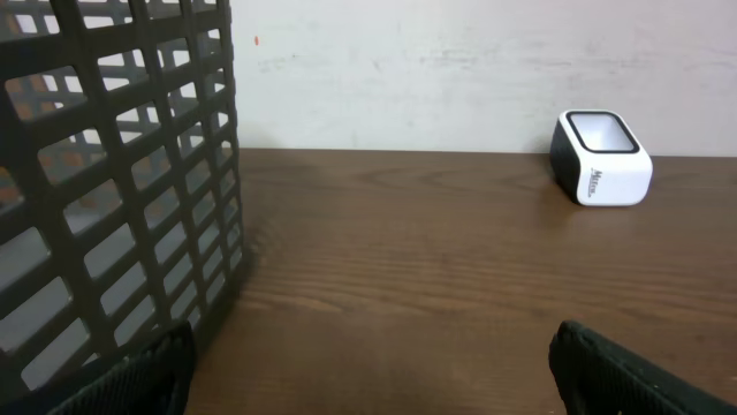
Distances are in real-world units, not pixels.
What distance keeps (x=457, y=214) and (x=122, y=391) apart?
419mm

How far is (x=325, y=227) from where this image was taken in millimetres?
443

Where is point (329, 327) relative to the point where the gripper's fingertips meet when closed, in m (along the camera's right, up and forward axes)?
(-0.035, -0.067, 0.221)

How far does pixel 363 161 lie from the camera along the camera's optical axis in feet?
1.954

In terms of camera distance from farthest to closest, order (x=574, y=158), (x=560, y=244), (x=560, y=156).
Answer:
(x=560, y=156), (x=574, y=158), (x=560, y=244)

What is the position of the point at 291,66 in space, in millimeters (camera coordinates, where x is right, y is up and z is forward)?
(-123, 218, 571)

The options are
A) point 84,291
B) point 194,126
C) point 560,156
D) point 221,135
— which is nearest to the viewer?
point 84,291

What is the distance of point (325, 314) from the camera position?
0.330m

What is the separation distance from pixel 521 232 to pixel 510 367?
18.6cm

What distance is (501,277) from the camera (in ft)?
1.199

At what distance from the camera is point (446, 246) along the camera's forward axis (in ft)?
1.343

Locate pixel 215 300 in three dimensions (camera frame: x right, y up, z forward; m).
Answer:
(-0.120, -0.070, 0.287)

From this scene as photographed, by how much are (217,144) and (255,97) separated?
1.278 feet

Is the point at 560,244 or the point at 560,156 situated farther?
the point at 560,156

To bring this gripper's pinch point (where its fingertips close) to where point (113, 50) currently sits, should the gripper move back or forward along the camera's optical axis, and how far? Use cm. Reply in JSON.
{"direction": "forward", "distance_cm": 5.4}

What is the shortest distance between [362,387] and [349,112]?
43.9 cm

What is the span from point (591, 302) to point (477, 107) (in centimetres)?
35.1

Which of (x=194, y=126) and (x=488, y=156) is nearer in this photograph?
(x=194, y=126)

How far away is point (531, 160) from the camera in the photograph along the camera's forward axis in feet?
1.942

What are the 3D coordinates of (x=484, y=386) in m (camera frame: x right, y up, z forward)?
(0.081, -0.129, 0.270)

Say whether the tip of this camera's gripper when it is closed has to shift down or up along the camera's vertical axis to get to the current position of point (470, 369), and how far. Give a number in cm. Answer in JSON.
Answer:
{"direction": "down", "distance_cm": 8.8}

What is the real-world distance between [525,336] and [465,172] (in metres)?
0.299

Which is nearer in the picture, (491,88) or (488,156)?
(491,88)

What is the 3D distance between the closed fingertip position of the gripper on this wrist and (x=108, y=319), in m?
0.142

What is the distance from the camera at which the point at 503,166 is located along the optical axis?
0.573m

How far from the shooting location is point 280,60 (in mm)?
568

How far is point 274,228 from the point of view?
1.448ft
